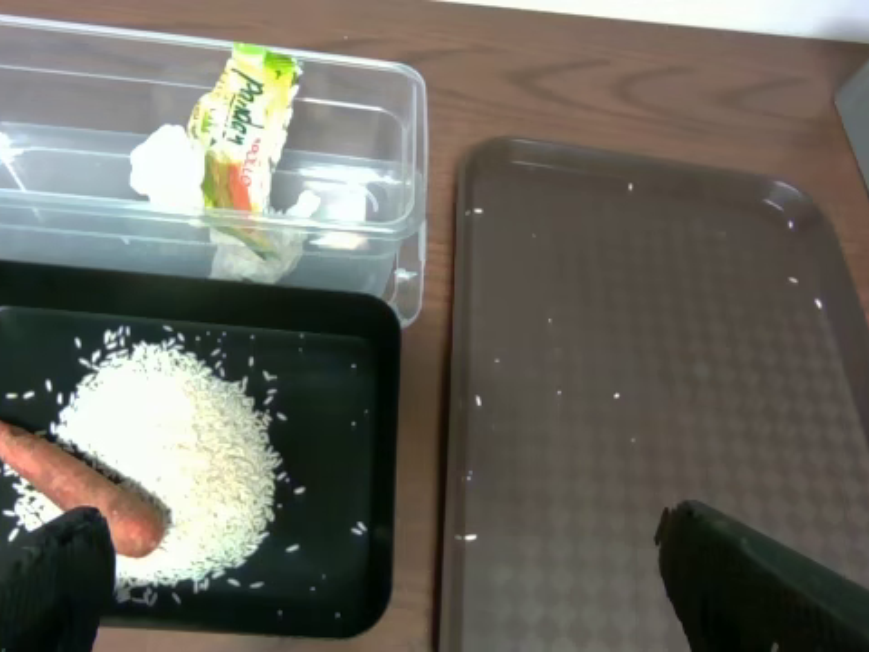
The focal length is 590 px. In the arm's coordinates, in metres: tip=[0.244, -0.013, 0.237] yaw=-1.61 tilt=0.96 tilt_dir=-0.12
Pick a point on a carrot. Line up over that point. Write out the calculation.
Carrot: pixel (58, 473)
Where the gripper would land: (321, 612)
Error right in the image ≈ -0.142 m
Error up in the image ≈ 0.062 m
Image right, in the arm's axes = (cos(yaw), sin(yaw)) = (cos(-1.61), sin(-1.61)) = (-0.039, -0.999)
Image up, in the arm's axes = (-sin(yaw), cos(yaw)) = (0.999, -0.039)
Move = error right × image right + error up × image up = -0.142 × (-0.039, -0.999) + 0.062 × (0.999, -0.039) = (0.067, 0.139) m
Target = tip + move = (0.244, -0.013) + (0.067, 0.139) = (0.311, 0.126) m
Length of the move = √(0.067² + 0.139²) = 0.154 m
Lined up before the move (within 0.02 m)? 0.154 ≥ 0.02, so no
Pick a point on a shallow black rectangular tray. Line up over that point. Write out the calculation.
Shallow black rectangular tray: pixel (2, 316)
Where the gripper would land: (321, 612)
Error right in the image ≈ -0.210 m
Error up in the image ≈ 0.165 m
Image right, in the arm's axes = (cos(yaw), sin(yaw)) = (cos(-1.61), sin(-1.61)) = (-0.039, -0.999)
Image up, in the arm's axes = (-sin(yaw), cos(yaw)) = (0.999, -0.039)
Move = error right × image right + error up × image up = -0.210 × (-0.039, -0.999) + 0.165 × (0.999, -0.039) = (0.173, 0.203) m
Target = tip + move = (0.244, -0.013) + (0.173, 0.203) = (0.417, 0.190) m
Length of the move = √(0.173² + 0.203²) = 0.267 m
Lined up before the move (within 0.02 m)? 0.267 ≥ 0.02, so no
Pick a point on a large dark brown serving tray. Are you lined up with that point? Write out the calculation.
Large dark brown serving tray: pixel (665, 373)
Where the gripper would land: (321, 612)
Error right in the image ≈ 0.224 m
Error up in the image ≈ 0.148 m
Image right, in the arm's axes = (cos(yaw), sin(yaw)) = (cos(-1.61), sin(-1.61)) = (-0.039, -0.999)
Image up, in the arm's axes = (-sin(yaw), cos(yaw)) = (0.999, -0.039)
Move = error right × image right + error up × image up = 0.224 × (-0.039, -0.999) + 0.148 × (0.999, -0.039) = (0.139, -0.230) m
Target = tip + move = (0.244, -0.013) + (0.139, -0.230) = (0.383, -0.243) m
Length of the move = √(0.139² + (-0.230)²) = 0.269 m
Lined up (within 0.02 m)? 0.269 ≥ 0.02, so no
